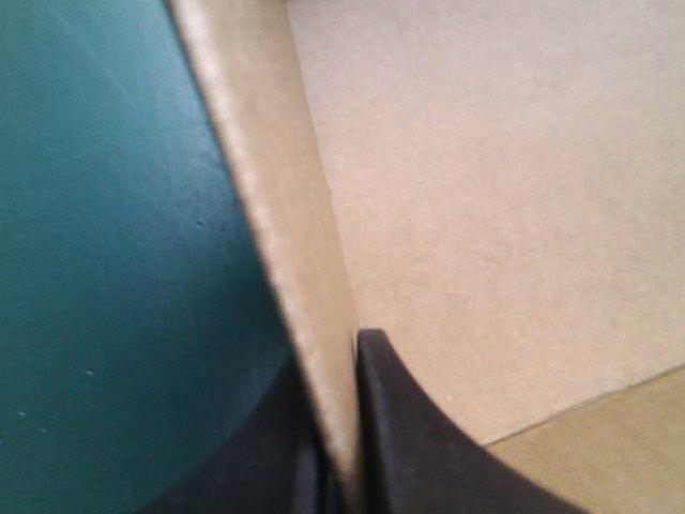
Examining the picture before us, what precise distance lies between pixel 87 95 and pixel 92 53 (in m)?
0.019

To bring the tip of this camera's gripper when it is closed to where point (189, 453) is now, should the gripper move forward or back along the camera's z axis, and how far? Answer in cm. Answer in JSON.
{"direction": "forward", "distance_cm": 10.6}

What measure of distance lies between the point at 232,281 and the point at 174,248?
0.093 feet

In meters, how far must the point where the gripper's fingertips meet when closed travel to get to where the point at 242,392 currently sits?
0.125

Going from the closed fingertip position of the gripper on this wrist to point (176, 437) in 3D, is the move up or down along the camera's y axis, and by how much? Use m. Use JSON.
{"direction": "down", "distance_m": 0.056}

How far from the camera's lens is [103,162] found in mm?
227

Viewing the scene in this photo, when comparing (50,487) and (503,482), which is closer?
(503,482)

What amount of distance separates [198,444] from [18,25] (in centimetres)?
19.4

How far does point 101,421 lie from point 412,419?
187 millimetres

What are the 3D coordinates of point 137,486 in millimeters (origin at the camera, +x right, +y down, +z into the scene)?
(-84, 107, 223)

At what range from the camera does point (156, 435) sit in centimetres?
22.5

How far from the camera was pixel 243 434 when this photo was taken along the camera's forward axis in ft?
0.256

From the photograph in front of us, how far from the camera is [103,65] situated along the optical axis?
230mm

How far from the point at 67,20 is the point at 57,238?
0.093 meters

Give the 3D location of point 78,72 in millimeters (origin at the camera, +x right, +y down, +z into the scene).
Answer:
(-111, -68, 229)

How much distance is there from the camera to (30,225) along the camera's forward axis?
0.222 meters

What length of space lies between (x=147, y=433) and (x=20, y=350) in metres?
0.062

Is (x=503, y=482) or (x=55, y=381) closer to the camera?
(x=503, y=482)

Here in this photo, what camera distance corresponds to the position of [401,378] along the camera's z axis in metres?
0.093

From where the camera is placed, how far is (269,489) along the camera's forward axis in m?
0.063

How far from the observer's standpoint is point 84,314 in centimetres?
22.3

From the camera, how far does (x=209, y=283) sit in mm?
230

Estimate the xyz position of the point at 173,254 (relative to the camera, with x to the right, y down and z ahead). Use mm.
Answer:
(-71, 10, 229)

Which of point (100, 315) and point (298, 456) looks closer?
point (298, 456)

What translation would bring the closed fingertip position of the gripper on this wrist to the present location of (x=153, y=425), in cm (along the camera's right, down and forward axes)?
(-7.9, 5.1, 10.5)
